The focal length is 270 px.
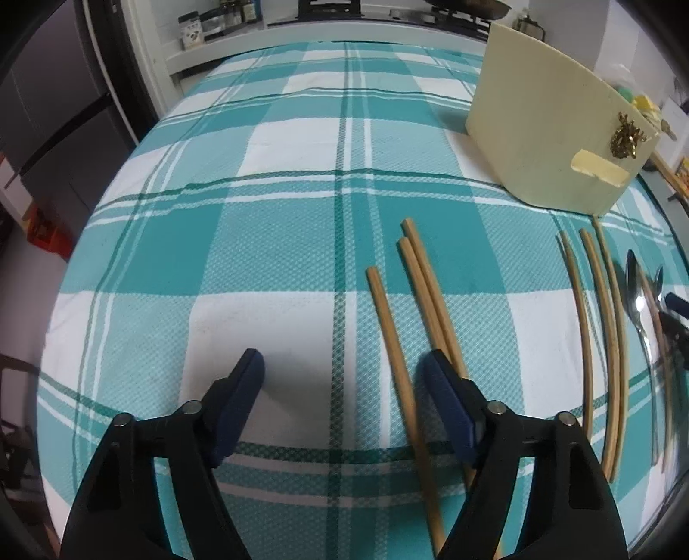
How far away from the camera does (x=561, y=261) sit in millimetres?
142

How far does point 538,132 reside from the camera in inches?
4.77

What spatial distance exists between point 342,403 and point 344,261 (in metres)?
0.07

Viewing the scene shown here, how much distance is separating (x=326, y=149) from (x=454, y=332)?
16.1 cm

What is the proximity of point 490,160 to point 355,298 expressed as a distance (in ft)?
0.56

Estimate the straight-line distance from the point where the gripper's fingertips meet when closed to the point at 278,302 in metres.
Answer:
0.04

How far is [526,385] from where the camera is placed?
0.11m

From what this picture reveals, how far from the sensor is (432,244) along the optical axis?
0.15 meters

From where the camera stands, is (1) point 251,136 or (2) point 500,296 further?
(1) point 251,136

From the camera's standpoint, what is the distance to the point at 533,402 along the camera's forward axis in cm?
10.2

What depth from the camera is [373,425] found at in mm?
103

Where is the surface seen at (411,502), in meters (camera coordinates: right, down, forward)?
(0.031, 0.096, 0.086)

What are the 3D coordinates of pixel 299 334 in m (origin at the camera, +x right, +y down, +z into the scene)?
(-0.020, 0.023, 0.123)

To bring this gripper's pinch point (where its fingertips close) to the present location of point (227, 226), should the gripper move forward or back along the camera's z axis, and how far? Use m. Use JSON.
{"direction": "forward", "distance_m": 0.025}

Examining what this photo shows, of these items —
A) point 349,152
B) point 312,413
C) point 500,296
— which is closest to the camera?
point 312,413

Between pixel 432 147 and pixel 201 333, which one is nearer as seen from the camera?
pixel 201 333

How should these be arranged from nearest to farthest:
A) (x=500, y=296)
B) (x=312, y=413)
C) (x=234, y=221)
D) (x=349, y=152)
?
(x=312, y=413) < (x=500, y=296) < (x=234, y=221) < (x=349, y=152)

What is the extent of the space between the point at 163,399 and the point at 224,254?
90mm

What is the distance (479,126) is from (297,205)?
180 mm

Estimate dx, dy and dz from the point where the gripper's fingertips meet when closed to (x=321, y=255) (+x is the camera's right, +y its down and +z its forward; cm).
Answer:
(-1.1, -5.1, 1.3)

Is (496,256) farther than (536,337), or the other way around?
(496,256)

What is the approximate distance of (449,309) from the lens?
0.13m

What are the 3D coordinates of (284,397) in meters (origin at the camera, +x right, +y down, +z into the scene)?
(-0.026, 0.050, 0.110)

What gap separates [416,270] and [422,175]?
8.5 cm

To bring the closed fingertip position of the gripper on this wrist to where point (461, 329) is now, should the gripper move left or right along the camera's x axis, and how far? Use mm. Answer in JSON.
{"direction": "right", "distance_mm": 60}

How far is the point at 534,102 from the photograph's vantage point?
0.11 meters

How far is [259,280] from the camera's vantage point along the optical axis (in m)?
0.14
